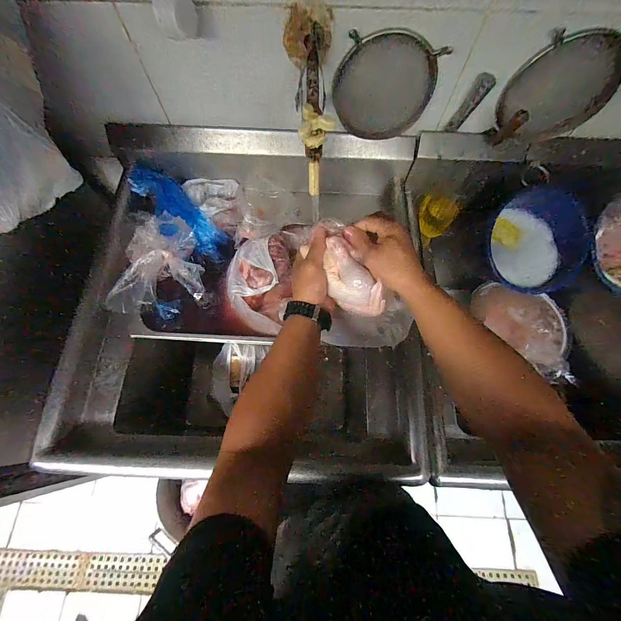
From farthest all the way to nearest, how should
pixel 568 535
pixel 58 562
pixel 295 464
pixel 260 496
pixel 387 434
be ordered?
pixel 58 562 > pixel 387 434 > pixel 295 464 > pixel 260 496 > pixel 568 535

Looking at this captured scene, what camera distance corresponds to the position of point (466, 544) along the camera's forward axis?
46.22 inches

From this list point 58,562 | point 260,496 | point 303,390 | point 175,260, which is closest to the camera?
point 260,496

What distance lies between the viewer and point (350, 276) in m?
0.42

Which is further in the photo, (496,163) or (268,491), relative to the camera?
(496,163)

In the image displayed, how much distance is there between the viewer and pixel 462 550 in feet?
3.88

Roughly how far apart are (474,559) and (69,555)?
1714 millimetres

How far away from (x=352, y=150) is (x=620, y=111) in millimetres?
710

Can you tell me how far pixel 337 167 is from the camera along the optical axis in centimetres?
77.2

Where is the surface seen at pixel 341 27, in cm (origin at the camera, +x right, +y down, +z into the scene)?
(5.3, -48.4, 49.3)

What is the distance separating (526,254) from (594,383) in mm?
527

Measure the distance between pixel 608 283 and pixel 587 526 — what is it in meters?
0.63

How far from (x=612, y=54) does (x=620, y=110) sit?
0.33 m

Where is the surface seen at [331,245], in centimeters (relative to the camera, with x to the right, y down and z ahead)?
(3.2, -9.9, 43.4)

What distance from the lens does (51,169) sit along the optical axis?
44.0cm

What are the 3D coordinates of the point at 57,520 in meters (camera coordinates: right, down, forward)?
(-1.155, 0.957, 1.317)

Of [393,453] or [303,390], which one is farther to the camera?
[393,453]

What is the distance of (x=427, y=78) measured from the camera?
1.815ft

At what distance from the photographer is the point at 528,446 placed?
0.992 feet

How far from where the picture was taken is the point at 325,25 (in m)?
0.49

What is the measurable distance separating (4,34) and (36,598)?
1921 millimetres

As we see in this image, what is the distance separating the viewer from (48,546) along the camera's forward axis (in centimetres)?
127.2

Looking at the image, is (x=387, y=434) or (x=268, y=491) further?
(x=387, y=434)
